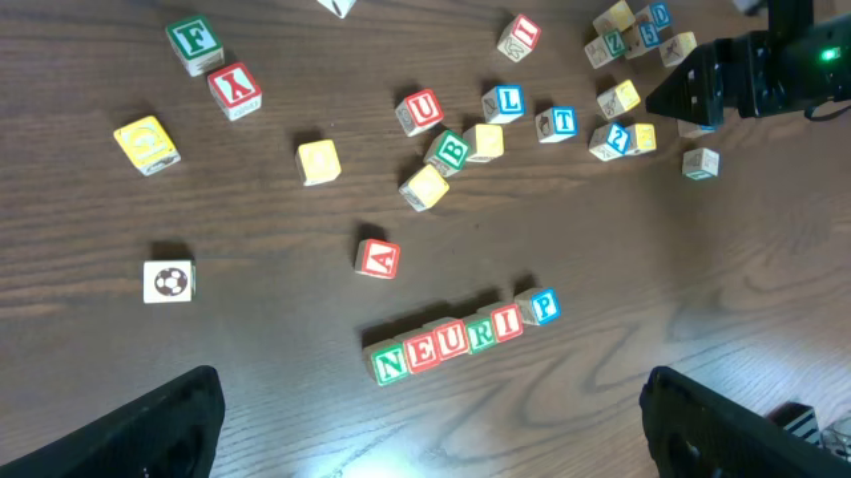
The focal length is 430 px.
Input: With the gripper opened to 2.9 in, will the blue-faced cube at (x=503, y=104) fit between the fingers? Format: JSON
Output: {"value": true}
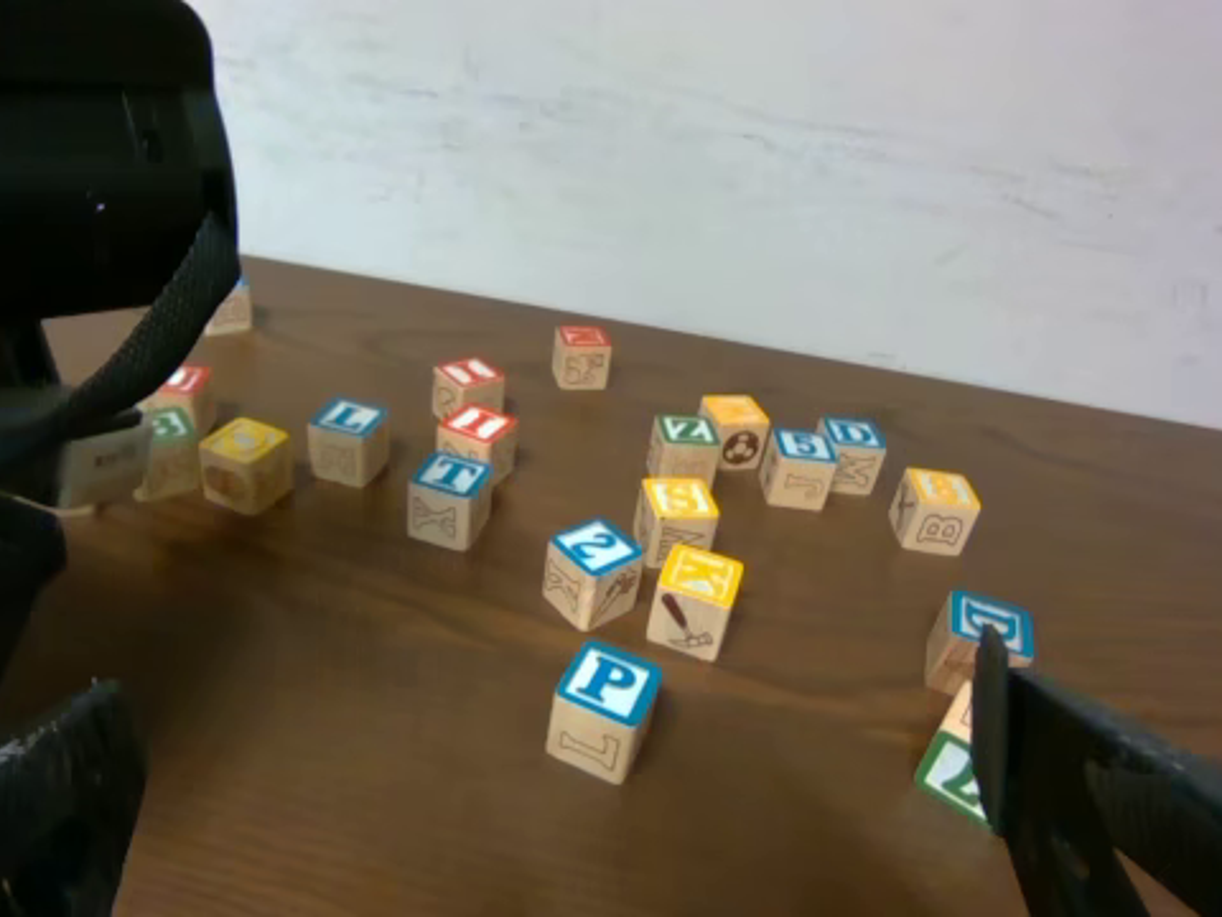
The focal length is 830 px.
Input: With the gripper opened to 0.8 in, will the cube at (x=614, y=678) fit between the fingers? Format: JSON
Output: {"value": false}
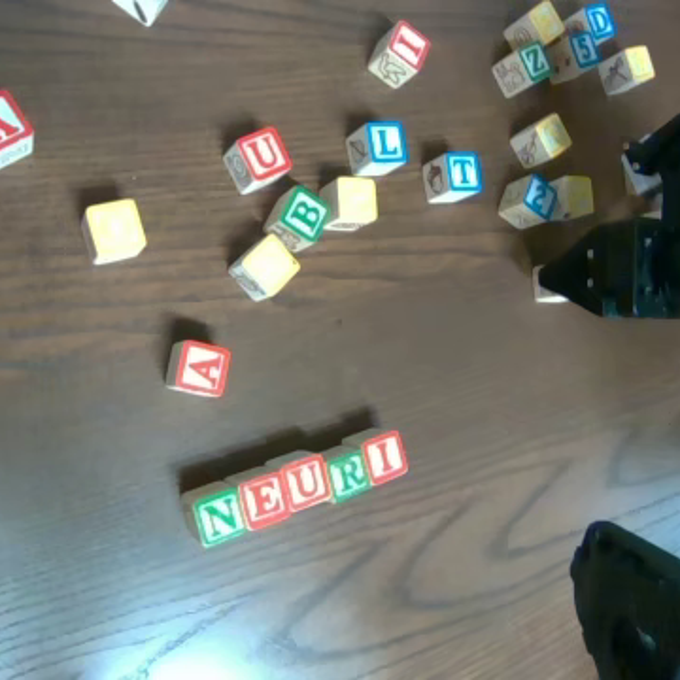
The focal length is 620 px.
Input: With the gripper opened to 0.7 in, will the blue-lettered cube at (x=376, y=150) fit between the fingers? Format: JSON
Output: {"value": false}
